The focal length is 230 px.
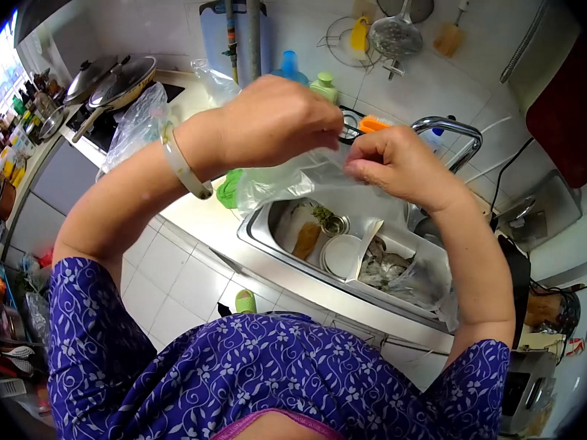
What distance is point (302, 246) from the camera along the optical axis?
2.393ft

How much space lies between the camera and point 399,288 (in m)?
0.45

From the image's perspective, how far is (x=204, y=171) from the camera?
6.72 inches

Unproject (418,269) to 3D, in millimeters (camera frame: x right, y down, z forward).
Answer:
(302, 121, 476)

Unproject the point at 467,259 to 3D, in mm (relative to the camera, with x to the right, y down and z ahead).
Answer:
(185, 43, 184)

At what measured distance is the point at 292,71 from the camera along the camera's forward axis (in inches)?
20.61

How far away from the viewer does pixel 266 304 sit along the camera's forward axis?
3.950 feet

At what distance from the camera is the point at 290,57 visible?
49.3cm

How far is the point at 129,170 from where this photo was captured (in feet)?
0.48

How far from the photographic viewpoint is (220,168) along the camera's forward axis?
0.17 metres

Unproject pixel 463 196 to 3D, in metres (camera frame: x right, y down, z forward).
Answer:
(0.159, -0.021, 0.166)

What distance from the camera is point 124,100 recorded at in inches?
21.04
